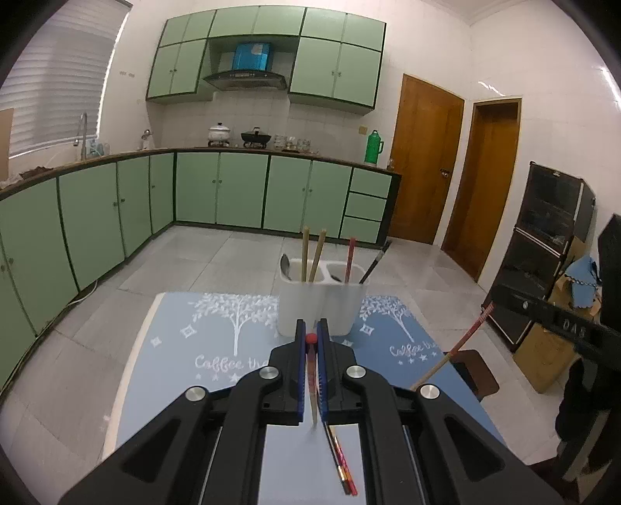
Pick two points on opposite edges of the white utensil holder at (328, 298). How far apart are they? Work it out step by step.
Real span ≈ 14.3 cm
Edge pixels: (279, 297), (363, 298)
Apparent span = √((363 − 279)² + (298 − 297)²) = 84 px
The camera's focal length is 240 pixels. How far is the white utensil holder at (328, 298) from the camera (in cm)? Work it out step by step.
Distance from the camera = focal length × real span ÷ apparent span = 240 × 14.3 ÷ 84 = 40.9 cm
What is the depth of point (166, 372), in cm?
29.0
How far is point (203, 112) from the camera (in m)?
2.113
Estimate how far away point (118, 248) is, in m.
1.262
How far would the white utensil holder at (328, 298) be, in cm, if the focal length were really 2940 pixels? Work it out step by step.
Distance from the camera = focal length × real span ÷ apparent span = 2940 × 14.3 ÷ 84 = 500.5 cm
